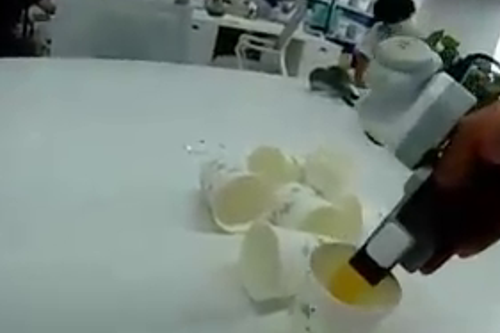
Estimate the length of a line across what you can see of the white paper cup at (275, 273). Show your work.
Real span: about 6.7 cm
Edges: (269, 300), (287, 228)
Span in pixels = sqrt((287 - 269)^2 + (300 - 228)^2) = 74 px
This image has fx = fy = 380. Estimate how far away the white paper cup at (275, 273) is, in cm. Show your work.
Depth = focal length * real span / span in pixels = 380 * 6.7 / 74 = 34.4 cm
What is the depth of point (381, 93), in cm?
23.0
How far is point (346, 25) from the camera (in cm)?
518.5
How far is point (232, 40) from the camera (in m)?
2.93
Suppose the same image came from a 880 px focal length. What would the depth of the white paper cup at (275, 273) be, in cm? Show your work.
Depth = focal length * real span / span in pixels = 880 * 6.7 / 74 = 79.7 cm
